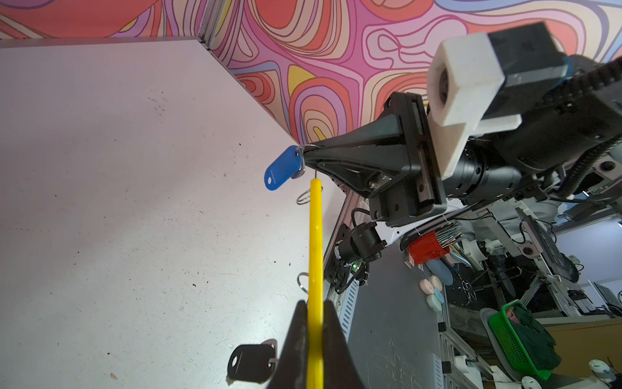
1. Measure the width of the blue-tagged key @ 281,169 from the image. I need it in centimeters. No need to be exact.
approx. 2 cm
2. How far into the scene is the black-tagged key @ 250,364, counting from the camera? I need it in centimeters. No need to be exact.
approx. 34 cm
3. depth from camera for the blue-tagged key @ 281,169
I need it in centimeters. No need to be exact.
approx. 18 cm
